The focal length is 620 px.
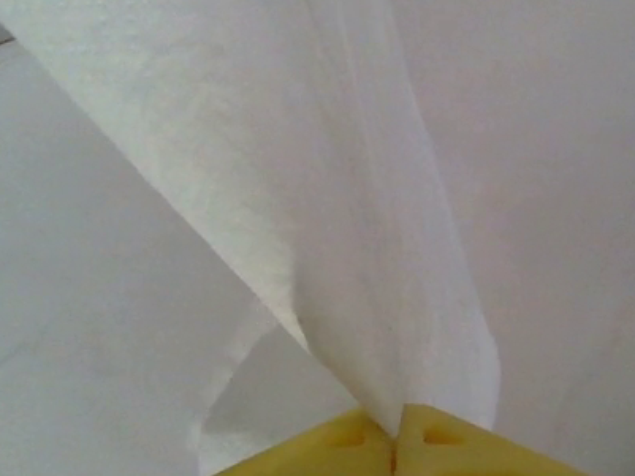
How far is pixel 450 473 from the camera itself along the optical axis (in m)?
0.071

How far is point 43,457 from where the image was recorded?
0.828ft

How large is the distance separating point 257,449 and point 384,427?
211mm

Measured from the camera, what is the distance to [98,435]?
0.851ft

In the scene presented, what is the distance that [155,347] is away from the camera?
26.6 cm

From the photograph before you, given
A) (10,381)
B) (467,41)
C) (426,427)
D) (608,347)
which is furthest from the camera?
(608,347)

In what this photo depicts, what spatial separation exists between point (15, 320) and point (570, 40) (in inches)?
12.67

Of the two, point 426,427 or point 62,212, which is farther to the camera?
point 62,212

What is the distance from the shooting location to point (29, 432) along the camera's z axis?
25.1cm

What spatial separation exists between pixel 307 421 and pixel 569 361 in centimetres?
16.3

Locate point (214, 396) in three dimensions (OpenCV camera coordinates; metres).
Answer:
(-0.043, 0.067, 0.275)

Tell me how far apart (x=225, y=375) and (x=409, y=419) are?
0.660 ft

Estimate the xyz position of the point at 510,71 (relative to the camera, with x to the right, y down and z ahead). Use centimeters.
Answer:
(11.0, -9.5, 34.1)

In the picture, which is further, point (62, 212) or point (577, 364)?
point (577, 364)

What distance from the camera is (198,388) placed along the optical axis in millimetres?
272

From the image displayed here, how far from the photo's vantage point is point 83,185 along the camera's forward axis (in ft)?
0.835

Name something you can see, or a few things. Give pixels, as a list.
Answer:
- napkin [274,113]

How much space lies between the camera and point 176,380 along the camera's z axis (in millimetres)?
270
